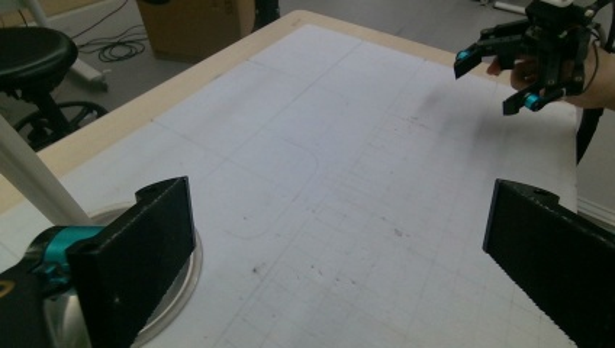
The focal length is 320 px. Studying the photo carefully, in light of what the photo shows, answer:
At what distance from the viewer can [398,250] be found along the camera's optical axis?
1.008 feet

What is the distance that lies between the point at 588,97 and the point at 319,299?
40.4 centimetres

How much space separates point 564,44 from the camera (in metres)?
0.346

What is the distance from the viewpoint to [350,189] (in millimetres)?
356

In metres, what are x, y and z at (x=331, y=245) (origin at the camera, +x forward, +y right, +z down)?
(0.306, 0.023, 0.070)

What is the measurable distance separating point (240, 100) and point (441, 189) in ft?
0.974

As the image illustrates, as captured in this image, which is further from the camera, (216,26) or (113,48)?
(113,48)

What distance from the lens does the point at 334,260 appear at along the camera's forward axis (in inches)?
11.62

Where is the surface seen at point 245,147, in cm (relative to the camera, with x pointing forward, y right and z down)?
(39.2, -7.7, -3.4)

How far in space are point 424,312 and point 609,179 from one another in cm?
135.5

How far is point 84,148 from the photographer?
0.378 m

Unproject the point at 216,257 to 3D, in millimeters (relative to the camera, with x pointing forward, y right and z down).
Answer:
(290, -84, 77)

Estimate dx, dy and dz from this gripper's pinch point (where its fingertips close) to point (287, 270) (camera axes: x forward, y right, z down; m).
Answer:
(0.172, -0.028, 0.080)

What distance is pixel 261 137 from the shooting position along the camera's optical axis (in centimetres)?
40.6

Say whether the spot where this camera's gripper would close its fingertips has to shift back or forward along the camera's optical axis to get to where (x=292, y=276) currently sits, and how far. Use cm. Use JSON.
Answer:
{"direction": "forward", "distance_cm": 16.9}

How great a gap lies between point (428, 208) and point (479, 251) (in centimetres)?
6.4

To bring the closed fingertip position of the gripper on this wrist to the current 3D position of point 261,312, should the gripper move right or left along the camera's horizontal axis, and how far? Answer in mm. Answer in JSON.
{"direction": "left", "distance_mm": 48}

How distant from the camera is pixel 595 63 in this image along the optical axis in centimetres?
35.1

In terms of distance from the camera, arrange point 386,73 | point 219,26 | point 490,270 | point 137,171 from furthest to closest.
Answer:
point 219,26, point 386,73, point 137,171, point 490,270

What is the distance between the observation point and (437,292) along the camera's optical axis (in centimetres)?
28.0

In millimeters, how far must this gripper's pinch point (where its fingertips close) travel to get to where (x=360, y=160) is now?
281

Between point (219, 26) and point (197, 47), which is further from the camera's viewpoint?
point (197, 47)

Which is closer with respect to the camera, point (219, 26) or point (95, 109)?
point (95, 109)

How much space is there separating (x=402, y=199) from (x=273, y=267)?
161mm

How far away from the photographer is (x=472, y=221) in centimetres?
33.6

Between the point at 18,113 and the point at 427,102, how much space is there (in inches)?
66.85

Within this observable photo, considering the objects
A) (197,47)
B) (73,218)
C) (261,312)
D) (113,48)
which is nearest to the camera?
(73,218)
